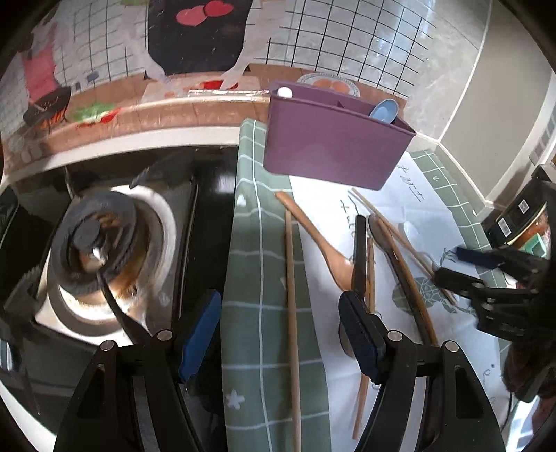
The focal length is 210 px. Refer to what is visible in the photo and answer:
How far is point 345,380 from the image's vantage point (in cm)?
13.7

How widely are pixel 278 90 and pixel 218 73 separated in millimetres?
136

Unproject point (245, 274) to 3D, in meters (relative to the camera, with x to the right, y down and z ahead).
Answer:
(-0.026, 0.032, 0.168)

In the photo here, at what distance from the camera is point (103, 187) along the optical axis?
208 mm

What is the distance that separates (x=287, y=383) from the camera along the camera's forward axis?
13.1 centimetres

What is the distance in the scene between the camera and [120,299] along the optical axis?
14.4cm

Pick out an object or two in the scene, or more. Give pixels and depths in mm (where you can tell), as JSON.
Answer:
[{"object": "wooden spoon", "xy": [323, 250], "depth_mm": 210}, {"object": "white printed sheet", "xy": [410, 195], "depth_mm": 302}, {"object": "blue spoon", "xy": [382, 110], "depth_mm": 246}, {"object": "green checked cloth", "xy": [250, 243], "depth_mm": 186}, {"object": "white spoon", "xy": [285, 92]}, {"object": "gas burner", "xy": [94, 240]}]

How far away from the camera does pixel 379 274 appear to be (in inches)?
8.18

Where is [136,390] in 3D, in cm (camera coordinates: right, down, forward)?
(-11.2, 12.3, 10.6)

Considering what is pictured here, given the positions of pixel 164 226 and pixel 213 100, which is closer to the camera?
pixel 164 226

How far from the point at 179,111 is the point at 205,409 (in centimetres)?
40.4

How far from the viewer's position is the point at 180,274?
0.169m

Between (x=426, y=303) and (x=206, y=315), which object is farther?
(x=426, y=303)

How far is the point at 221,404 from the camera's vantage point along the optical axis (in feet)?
0.382

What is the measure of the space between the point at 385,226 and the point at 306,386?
19.8 cm

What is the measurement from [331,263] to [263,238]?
0.229 feet

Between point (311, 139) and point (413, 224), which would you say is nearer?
point (311, 139)

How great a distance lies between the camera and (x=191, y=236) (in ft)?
0.641
